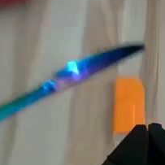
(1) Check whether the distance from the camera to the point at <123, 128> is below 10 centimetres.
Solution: no
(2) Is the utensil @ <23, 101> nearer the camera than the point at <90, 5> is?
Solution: yes
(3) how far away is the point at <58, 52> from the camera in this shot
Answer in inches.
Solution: The camera is 11.2 inches from the point at <58, 52>.
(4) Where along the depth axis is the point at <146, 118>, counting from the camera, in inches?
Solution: 10.1 inches or so.
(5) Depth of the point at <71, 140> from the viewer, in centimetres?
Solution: Somewhere near 24.5 centimetres.
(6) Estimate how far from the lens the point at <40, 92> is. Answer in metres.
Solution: Close to 0.265 metres.
